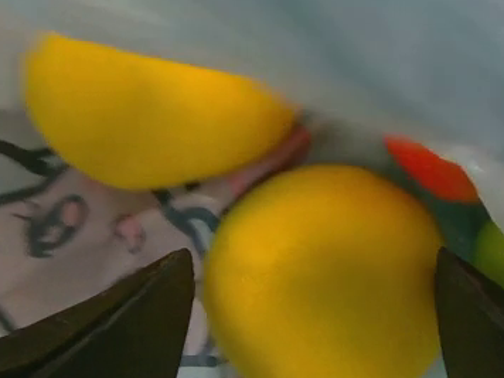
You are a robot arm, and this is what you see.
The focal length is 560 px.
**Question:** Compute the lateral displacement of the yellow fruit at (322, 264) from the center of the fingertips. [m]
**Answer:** 0.003 m right

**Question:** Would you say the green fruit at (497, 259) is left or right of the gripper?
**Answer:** right

